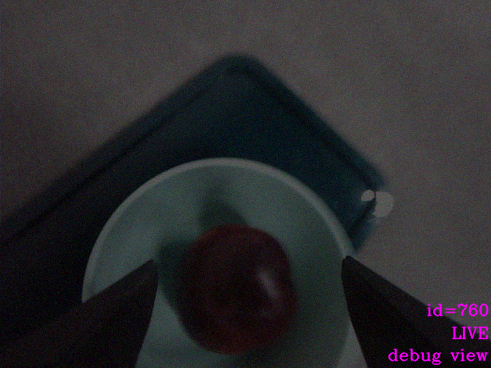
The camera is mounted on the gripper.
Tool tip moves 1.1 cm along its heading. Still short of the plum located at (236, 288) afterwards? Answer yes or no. Yes
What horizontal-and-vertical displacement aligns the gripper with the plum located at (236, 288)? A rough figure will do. Left 1 cm / down 3 cm
